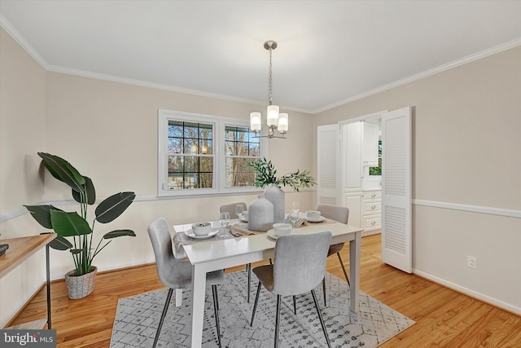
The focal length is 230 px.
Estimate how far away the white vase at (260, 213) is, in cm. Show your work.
Opposite edges: (261, 194), (261, 231)
True size ≈ 32.6 cm
Size in pixels = 231 - 194 = 37 px
Distance from the camera = focal length · true size / size in pixels = 230 · 32.6 / 37 = 202.6 cm
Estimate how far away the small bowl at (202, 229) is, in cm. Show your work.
Opposite edges: (191, 228), (211, 228)
True size ≈ 15.8 cm
Size in pixels = 211 - 191 = 20 px
Distance from the camera = focal length · true size / size in pixels = 230 · 15.8 / 20 = 181.7 cm
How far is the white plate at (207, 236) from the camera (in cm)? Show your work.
Opposite edges: (184, 233), (218, 232)
True size ≈ 27.4 cm
Size in pixels = √((218 - 184)² + (233 - 232)²) = 34 px
Distance from the camera = focal length · true size / size in pixels = 230 · 27.4 / 34 = 185.4 cm
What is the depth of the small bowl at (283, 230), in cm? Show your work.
Opposite edges: (272, 228), (292, 228)
True size ≈ 15.3 cm
Size in pixels = 292 - 272 = 20 px
Distance from the camera = focal length · true size / size in pixels = 230 · 15.3 / 20 = 175.9 cm
